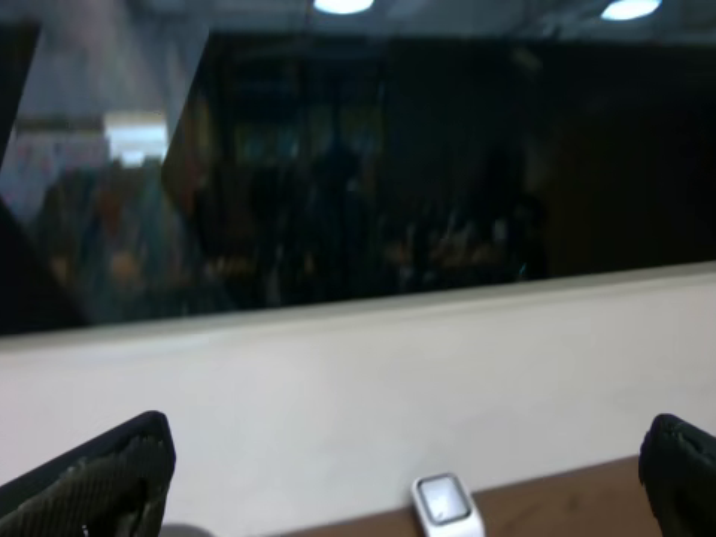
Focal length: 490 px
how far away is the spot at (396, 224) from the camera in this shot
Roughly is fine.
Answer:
817 mm
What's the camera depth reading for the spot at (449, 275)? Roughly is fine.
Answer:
848 mm
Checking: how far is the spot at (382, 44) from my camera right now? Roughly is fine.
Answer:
760 mm
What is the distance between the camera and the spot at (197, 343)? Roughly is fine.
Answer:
756 mm
